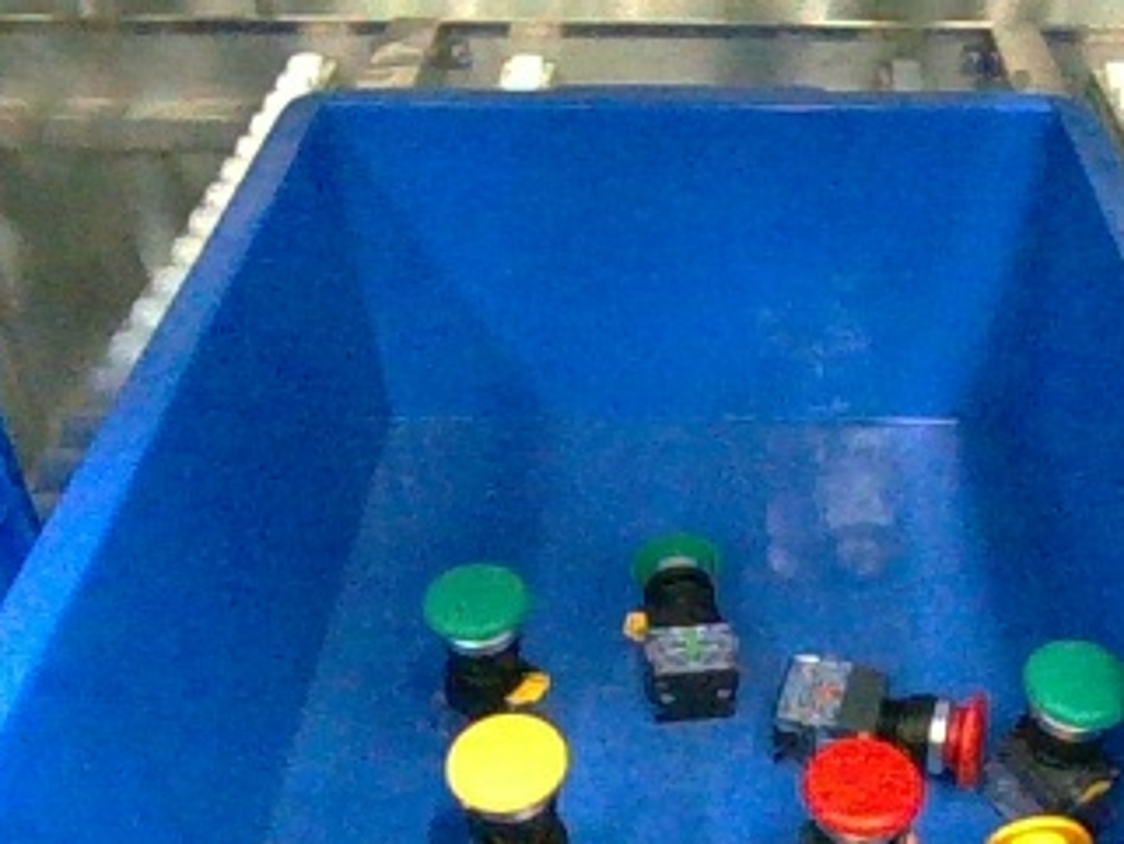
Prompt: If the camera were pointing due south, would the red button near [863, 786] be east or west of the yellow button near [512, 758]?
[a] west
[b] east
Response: [a]

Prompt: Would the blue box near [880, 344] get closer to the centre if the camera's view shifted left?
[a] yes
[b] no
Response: [b]

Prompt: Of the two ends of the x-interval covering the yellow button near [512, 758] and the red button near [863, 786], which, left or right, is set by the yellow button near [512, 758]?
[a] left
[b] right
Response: [a]

